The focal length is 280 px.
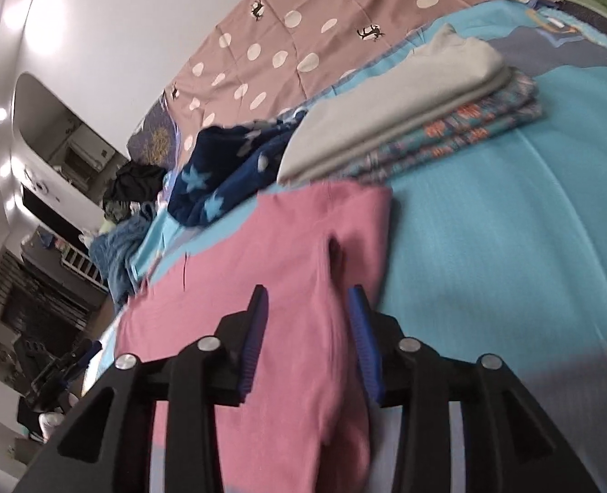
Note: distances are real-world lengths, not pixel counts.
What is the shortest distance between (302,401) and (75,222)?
12.779 ft

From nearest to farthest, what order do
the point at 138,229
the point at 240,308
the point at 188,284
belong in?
the point at 240,308 < the point at 188,284 < the point at 138,229

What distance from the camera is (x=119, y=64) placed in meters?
1.096

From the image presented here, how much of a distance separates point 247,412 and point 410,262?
148 mm

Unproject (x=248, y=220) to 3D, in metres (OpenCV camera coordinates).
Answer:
(-0.064, -0.029, 0.318)

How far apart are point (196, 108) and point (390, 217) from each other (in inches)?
47.48

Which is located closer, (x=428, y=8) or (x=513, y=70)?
(x=513, y=70)

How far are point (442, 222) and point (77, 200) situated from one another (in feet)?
11.664

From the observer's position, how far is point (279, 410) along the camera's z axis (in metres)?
0.153

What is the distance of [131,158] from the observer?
1.437 m

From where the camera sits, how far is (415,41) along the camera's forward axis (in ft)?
1.488

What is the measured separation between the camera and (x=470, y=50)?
15.1 cm

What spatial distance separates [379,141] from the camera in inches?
7.93

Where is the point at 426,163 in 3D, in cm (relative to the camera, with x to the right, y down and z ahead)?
(9.4, -6.2, 19.3)

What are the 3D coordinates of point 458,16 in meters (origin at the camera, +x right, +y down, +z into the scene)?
(0.312, -0.448, 0.349)

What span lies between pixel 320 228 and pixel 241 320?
135 mm

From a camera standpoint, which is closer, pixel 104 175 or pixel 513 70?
pixel 513 70

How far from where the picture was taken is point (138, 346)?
35.2 centimetres

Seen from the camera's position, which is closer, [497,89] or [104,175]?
[497,89]

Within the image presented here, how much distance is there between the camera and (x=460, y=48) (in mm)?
163

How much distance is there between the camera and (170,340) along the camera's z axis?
0.297 meters

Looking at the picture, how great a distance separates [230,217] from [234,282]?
14.3 centimetres

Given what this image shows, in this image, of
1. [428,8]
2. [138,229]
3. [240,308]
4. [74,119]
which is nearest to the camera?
[240,308]
